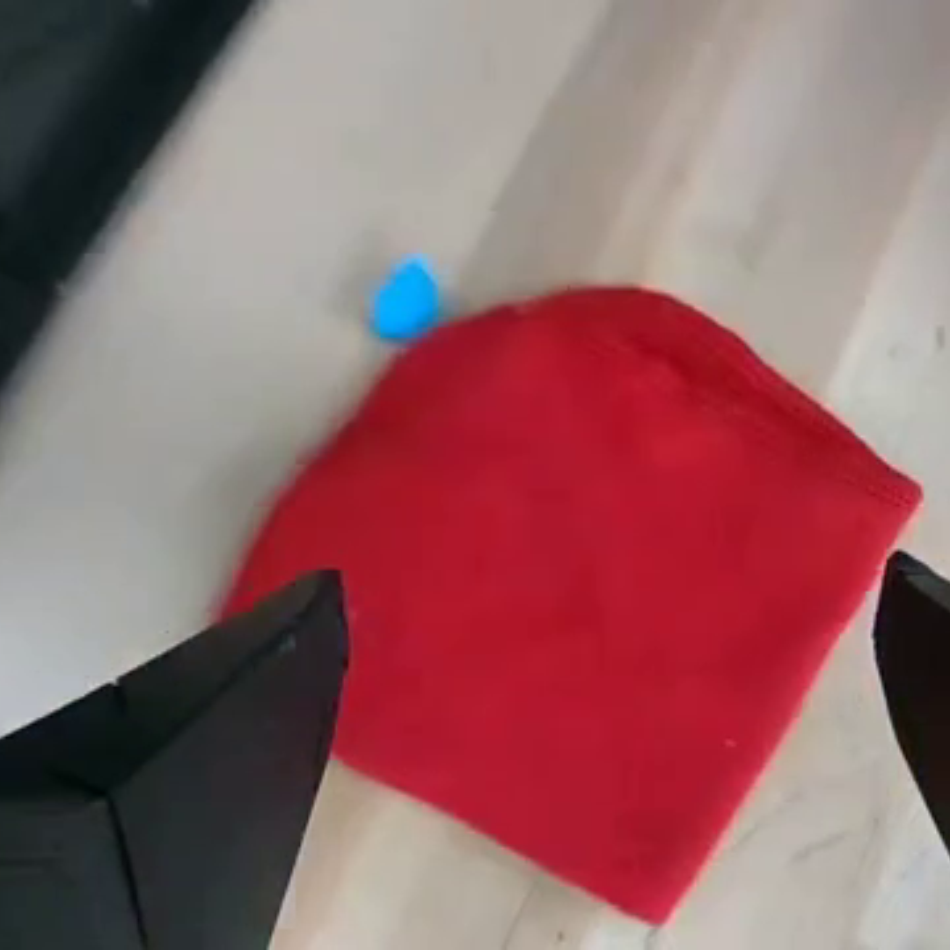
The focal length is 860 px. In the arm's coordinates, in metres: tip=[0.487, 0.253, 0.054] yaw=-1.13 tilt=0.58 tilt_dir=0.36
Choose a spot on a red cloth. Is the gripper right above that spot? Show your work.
Red cloth: pixel (589, 581)
Going straight down, the gripper lands at: (586, 630)
Error right in the image ≈ 0.001 m
Error up in the image ≈ 0.009 m
Image right, in the arm's axes = (cos(yaw), sin(yaw)) = (cos(-1.13), sin(-1.13)) = (0.427, -0.904)
Image up, in the arm's axes = (-sin(yaw), cos(yaw)) = (0.904, 0.427)
Move = error right × image right + error up × image up = 0.001 × (0.427, -0.904) + 0.009 × (0.904, 0.427) = (0.009, 0.003) m
Target = tip + move = (0.487, 0.253) + (0.009, 0.003) = (0.496, 0.256) m
Distance to move = √(0.009² + 0.003²) = 0.009 m
Lined up (within 0.02 m)? 0.009 < 0.02, so yes
